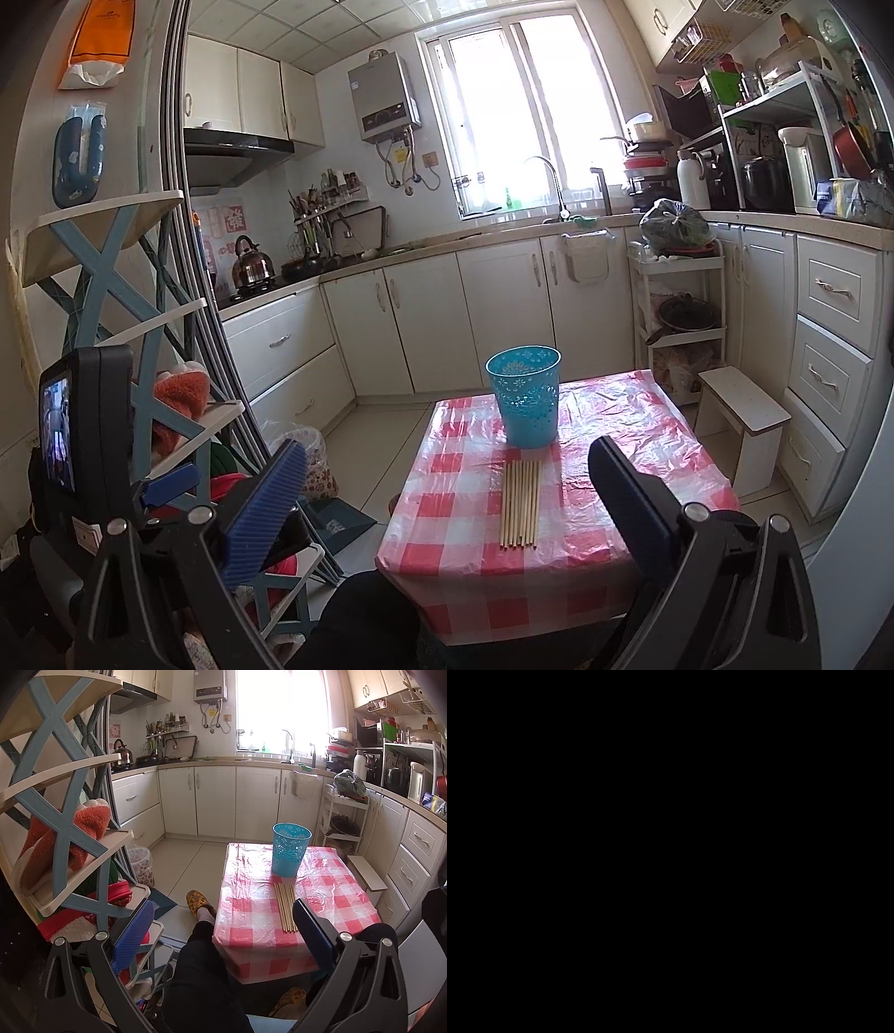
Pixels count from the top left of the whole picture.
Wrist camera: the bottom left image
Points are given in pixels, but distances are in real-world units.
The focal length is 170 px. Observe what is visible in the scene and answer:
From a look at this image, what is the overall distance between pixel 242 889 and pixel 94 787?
50.5 cm

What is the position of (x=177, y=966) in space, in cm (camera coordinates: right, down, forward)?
(-11.0, 28.3, 34.5)

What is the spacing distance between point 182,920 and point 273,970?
0.663 meters

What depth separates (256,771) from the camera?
127.9 cm

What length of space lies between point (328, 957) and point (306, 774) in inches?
51.31

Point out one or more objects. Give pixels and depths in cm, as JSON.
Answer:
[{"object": "yellow slipper", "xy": [197, 899], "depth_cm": 94.2}, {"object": "blue perforated plastic basket", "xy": [291, 849], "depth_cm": 51.2}, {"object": "small white stool", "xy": [366, 874], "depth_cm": 79.6}, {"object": "red-and-white checked cloth", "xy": [251, 882], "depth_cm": 56.0}]

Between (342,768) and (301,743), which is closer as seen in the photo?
(342,768)

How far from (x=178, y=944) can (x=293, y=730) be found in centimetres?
221.4

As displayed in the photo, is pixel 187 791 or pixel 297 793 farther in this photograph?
pixel 187 791

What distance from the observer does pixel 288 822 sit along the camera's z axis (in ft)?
4.671

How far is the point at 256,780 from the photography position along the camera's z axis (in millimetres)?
1316

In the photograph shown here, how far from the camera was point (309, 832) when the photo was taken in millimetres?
532

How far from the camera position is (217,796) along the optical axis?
4.781 feet

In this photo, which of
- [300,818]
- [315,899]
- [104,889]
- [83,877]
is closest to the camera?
[83,877]

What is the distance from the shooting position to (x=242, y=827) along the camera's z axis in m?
1.560

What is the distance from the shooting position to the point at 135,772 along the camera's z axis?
3.764 feet

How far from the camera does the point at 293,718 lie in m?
1.392

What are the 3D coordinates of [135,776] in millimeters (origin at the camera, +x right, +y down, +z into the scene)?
(-696, -603, 1157)
